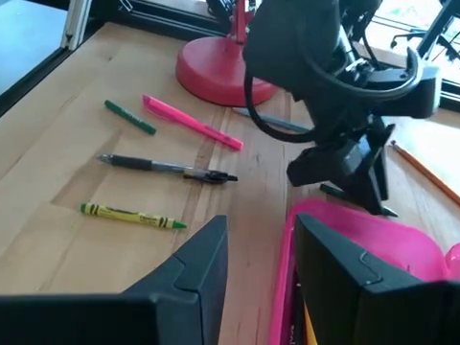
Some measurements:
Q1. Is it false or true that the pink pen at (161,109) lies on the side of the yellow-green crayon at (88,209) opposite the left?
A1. true

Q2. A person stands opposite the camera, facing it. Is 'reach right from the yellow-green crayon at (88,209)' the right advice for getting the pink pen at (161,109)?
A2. no

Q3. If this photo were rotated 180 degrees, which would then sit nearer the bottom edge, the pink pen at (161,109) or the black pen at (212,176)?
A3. the pink pen

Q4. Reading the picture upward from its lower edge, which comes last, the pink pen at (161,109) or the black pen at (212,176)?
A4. the pink pen

